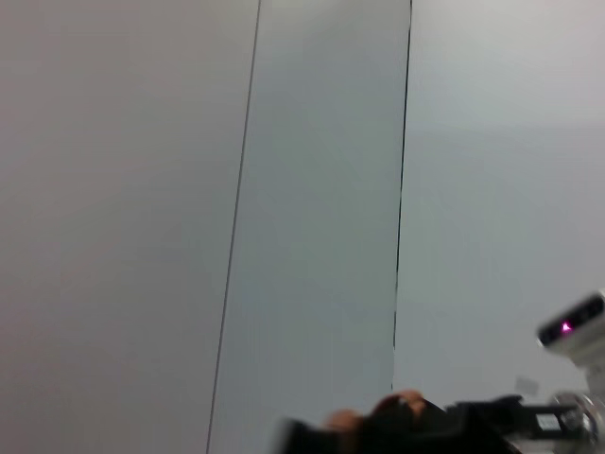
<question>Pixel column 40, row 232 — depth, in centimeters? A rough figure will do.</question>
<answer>I'd estimate 44 centimeters.</answer>
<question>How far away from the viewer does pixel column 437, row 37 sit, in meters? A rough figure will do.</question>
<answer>It's 1.05 meters away.</answer>
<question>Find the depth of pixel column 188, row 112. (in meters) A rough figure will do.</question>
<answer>Pixel column 188, row 112 sits about 0.59 meters away.</answer>
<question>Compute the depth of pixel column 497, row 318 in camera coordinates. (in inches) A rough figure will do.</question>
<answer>35 inches, roughly.</answer>
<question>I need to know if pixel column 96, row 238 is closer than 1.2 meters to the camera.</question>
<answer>Yes.</answer>
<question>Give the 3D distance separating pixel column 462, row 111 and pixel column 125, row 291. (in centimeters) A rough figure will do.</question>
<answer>Looks like 70 centimeters.</answer>
